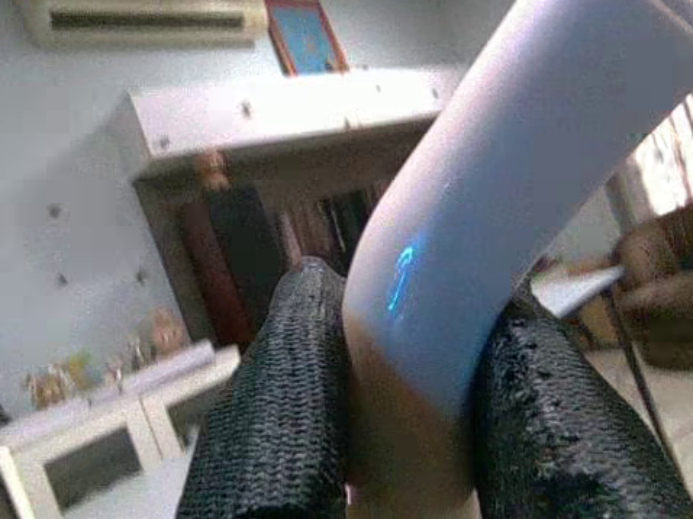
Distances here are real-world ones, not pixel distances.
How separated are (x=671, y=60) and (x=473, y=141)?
0.084 feet

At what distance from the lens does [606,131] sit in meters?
0.071

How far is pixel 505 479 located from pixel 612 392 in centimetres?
1.5

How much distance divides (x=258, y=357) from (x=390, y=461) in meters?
0.024

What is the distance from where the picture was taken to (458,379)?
0.073m

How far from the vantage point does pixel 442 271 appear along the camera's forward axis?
0.072m

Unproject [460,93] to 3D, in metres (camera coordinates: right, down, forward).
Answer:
(0.015, -0.022, 0.077)

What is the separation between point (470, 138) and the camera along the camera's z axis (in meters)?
0.072

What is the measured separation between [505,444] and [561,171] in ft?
0.108

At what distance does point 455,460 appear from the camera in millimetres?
77

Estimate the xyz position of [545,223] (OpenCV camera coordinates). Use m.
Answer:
(0.025, -0.004, 0.073)

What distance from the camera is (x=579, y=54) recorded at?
6.8 cm

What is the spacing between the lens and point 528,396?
0.063 m

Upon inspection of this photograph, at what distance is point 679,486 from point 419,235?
37 millimetres

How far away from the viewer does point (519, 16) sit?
73 millimetres

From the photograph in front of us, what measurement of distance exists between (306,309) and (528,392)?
0.030 meters

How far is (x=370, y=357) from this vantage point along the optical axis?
0.075 meters

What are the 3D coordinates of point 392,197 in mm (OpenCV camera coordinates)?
(6, -8, 79)
